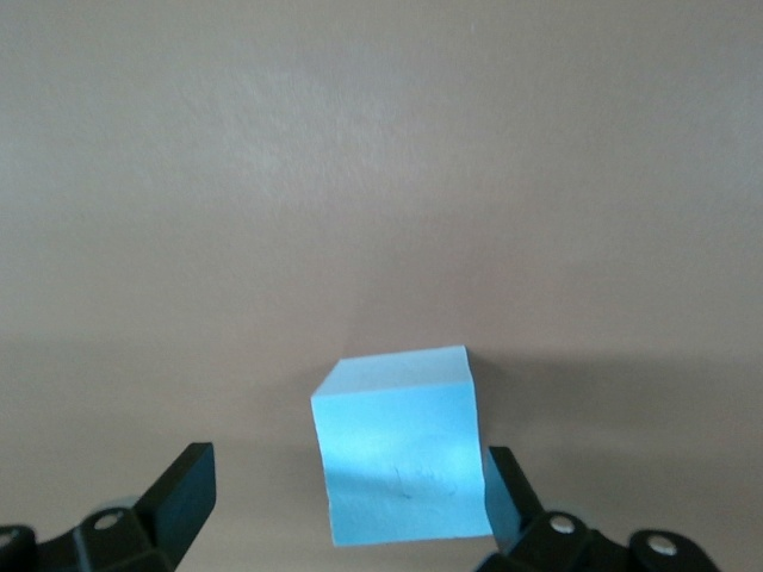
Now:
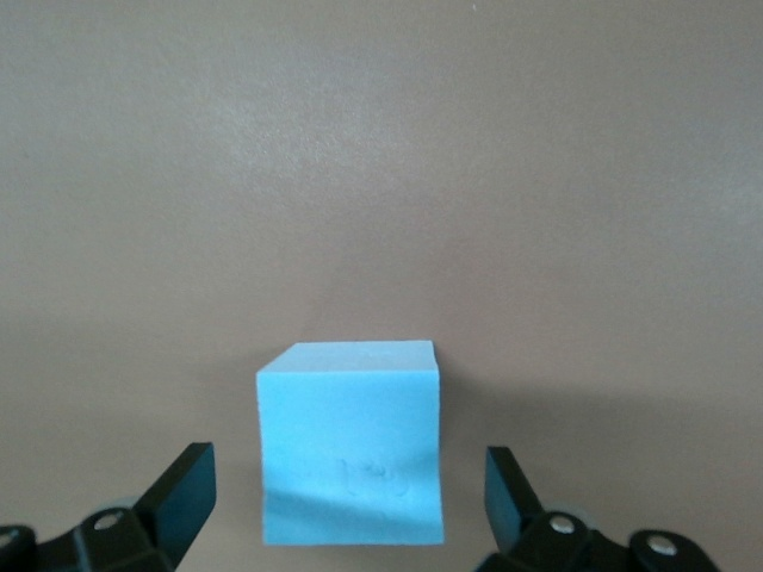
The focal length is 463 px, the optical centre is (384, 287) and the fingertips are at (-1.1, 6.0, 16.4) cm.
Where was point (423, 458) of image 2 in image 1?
[466, 457]
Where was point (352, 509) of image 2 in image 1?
[407, 510]
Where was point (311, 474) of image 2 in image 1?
[369, 482]
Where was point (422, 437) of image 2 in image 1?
[463, 440]
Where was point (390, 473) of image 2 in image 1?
[438, 475]
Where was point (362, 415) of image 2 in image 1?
[408, 427]
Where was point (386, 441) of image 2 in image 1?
[432, 447]
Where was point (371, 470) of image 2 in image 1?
[421, 474]
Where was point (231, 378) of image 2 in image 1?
[287, 396]
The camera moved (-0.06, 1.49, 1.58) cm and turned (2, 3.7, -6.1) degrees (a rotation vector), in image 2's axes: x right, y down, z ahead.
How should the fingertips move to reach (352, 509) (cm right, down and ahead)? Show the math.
Same point in image 1: (407, 510)
Lens distortion: small
Corrected for the turn = (407, 510) rotated by (-2, -3.7, 6.1) degrees = (352, 530)
Disparity in y = 530 - 509 = 21 px
Pixels from centre = 530 - 287 = 243 px
Depth = (focal length * move down - pixels from centre * move ahead) / disparity = (463 * 1.49 - 243 * 1.58) / 21 = (689.87 - 383.94) / 21 = 305.93 / 21 = 14.6 cm
Right of the camera = (x - centre x) * depth / focal length = (352 - 384) * 14.6 / 463 = -1.0 cm
Down from the camera = (y - centre y) * depth / focal length = (509 - 287) * 14.6 / 463 = 7.0 cm
From the fingertips = (right, down, depth) - fingertips = (-1.0, 7.0, 14.6) - (-1.1, 6.0, 16.4) = (0.1, 1.0, -1.8) cm
Would closing now pinch that exact spot? yes
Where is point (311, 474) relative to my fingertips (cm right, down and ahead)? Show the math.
Same point in image 1: (369, 482)
Lens distortion: small
Corrected for the turn = (369, 482) rotated by (-2, -3.7, 6.1) degrees = (317, 498)
Disparity in y = 498 - 474 = 24 px
Pixels from centre = 498 - 287 = 211 px
Depth = (focal length * move down - pixels from centre * move ahead) / disparity = (463 * 1.49 - 211 * 1.58) / 24 = (689.87 - 333.38) / 24 = 356.49 / 24 = 14.9 cm
Right of the camera = (x - centre x) * depth / focal length = (311 - 384) * 14.9 / 463 = -2.3 cm
Down from the camera = (y - centre y) * depth / focal length = (474 - 287) * 14.9 / 463 = 6.0 cm
From the fingertips = (right, down, depth) - fingertips = (-2.3, 6.0, 14.9) - (-1.1, 6.0, 16.4) = (-1.2, 0.0, -1.5) cm
Would closing now pinch that exact spot? yes
